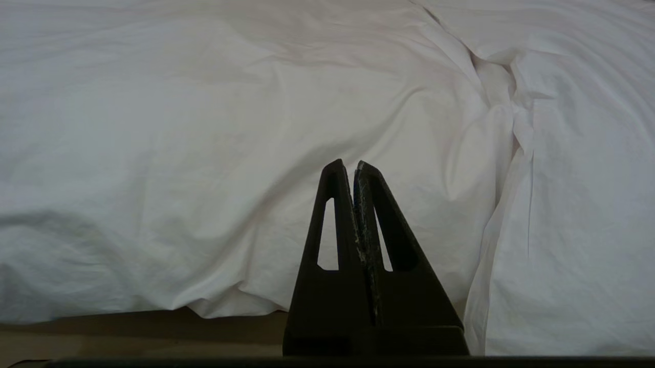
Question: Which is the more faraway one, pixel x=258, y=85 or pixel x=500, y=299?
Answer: Pixel x=258, y=85.

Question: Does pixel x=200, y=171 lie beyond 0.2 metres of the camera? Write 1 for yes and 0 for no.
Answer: 1

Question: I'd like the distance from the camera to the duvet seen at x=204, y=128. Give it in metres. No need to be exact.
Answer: ~0.34 metres.

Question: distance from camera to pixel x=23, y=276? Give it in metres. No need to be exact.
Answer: ~0.33 metres.

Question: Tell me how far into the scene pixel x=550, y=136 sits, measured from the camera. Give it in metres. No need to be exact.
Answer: ~0.32 metres.

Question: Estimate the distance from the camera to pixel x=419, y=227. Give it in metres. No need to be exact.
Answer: ~0.32 metres.

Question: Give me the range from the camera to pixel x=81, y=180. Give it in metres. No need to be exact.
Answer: ~0.32 metres.

